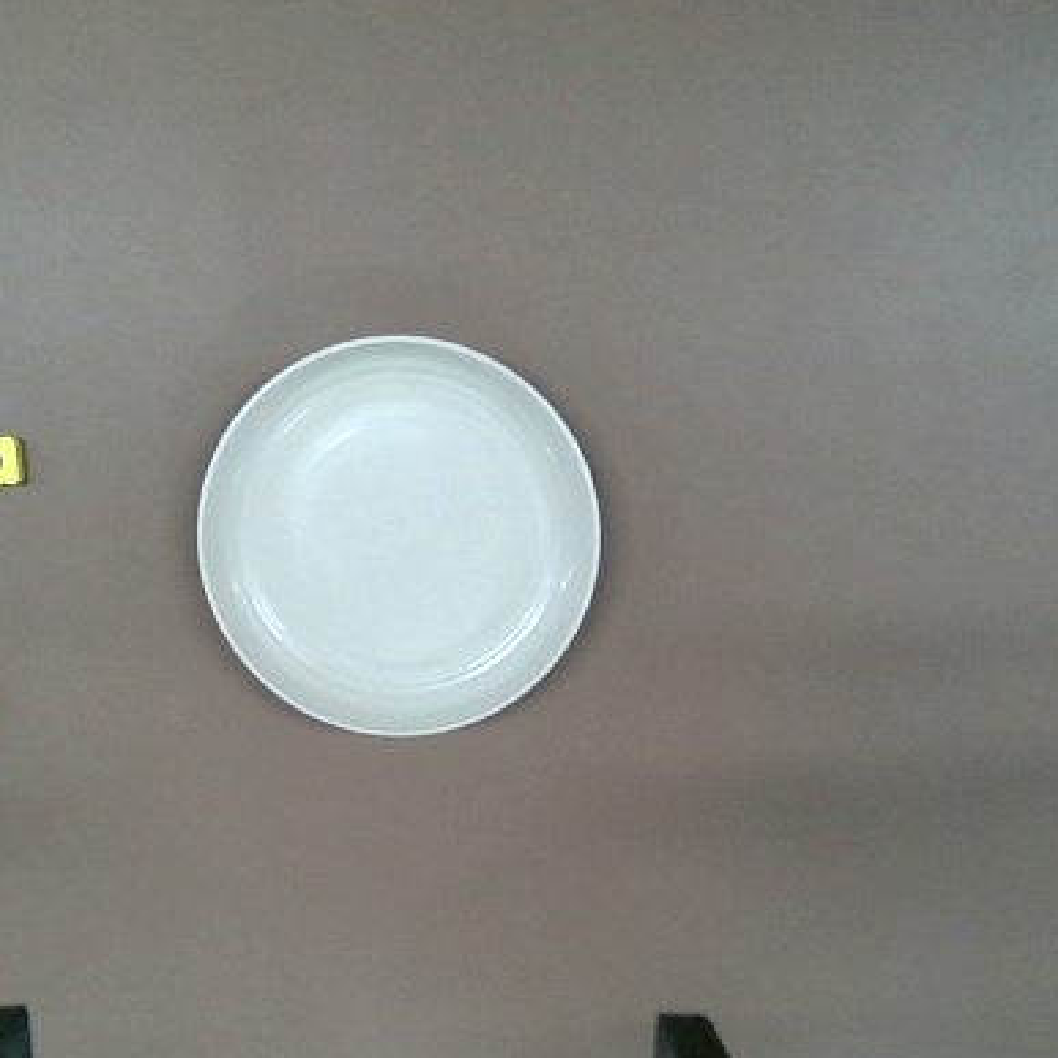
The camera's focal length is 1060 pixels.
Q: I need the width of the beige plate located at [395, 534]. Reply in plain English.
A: Measured across, the beige plate located at [395, 534] comes to 20.1 centimetres.
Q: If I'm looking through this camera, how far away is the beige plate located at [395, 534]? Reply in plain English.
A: The beige plate located at [395, 534] has a depth from the camera of 54.1 centimetres.
